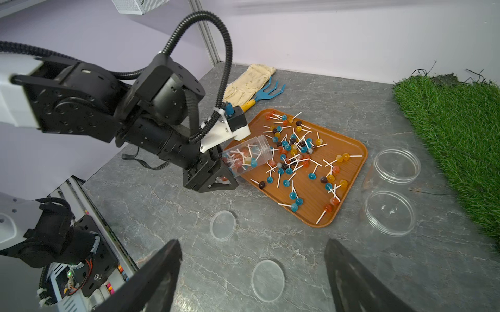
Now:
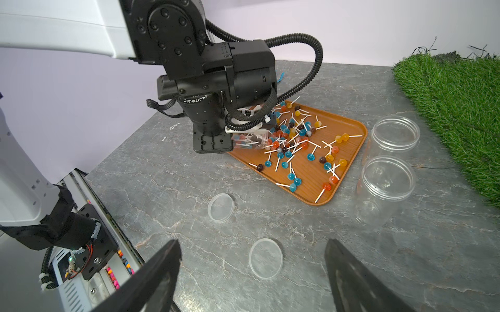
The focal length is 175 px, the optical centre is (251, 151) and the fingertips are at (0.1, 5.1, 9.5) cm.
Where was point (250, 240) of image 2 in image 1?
[252, 260]
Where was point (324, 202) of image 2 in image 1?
[325, 224]
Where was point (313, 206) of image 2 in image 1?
[314, 227]
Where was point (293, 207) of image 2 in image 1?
[294, 227]
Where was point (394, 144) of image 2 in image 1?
[396, 177]
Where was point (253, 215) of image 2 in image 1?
[255, 234]
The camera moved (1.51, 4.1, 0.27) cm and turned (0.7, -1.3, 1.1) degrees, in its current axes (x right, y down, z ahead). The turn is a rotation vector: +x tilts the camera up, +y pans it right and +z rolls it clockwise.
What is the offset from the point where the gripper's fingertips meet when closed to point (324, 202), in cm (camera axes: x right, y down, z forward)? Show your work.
Same point in image 1: (325, 224)
Lens distortion: small, but non-square pixels can throw off triangulation
Estimated depth: about 31.0 cm
Right of the camera: about 12.9 cm
Down from the camera: about 8.4 cm
From the fingertips = (right, down, depth) - fingertips = (12.9, 8.4, 31.0) - (0.1, 5.1, 9.5) = (12.8, 3.3, 21.5) cm
Would the fingertips close on that exact spot? no
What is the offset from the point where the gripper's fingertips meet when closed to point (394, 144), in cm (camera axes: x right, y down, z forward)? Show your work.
Same point in image 1: (396, 177)
Lens distortion: small, but non-square pixels can throw off triangulation
Estimated depth: about 23.5 cm
Right of the camera = (x - centre x) * depth / focal length = (394 - 251) * 23.5 / 175 = 19.2 cm
Down from the camera = (y - centre y) * depth / focal length = (144 - 151) * 23.5 / 175 = -0.9 cm
From the fingertips = (right, down, depth) - fingertips = (19.2, -0.9, 23.5) - (0.1, 5.1, 9.5) = (19.1, -6.0, 14.0) cm
Would the fingertips close on that exact spot? no
